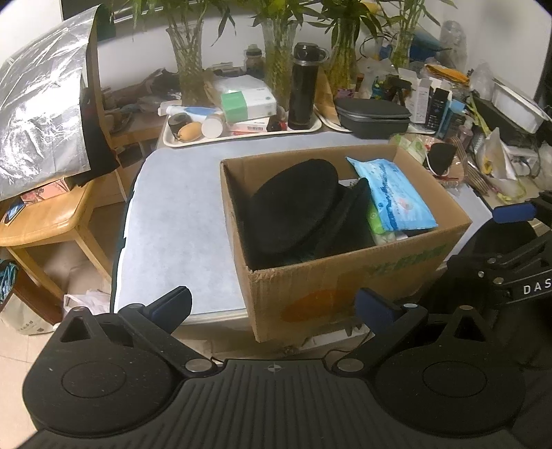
Is the tray at 242,136 or is the blue wipes pack at 397,193 the farther one from the camera?
(A) the tray
(B) the blue wipes pack
(A)
Give the depth of the grey table at 173,214 relative to the camera.
(A) 45.8cm
(B) 21.6cm
(C) 10.2cm
(A)
If I'm looking through this camera, how far away is the cardboard box at 345,290?
(A) 24.6cm
(B) 46.5cm
(C) 6.9cm
(D) 13.0cm
(A)
Is it the black flask at 304,92 or the point at 314,296 that's closer to the camera?
(A) the black flask at 304,92
(B) the point at 314,296
(B)
Please give distance of the grey table at 173,214 from the point at 305,39.
(A) 152.3cm
(B) 108.4cm
(B)
Would you say the point at 255,217 lies more than 20cm from where the camera is?
(A) Yes
(B) No
(A)
Hey, which is nearer the camera, the point at 377,247 or the point at 324,125?
(A) the point at 324,125
(B) the point at 377,247
(B)
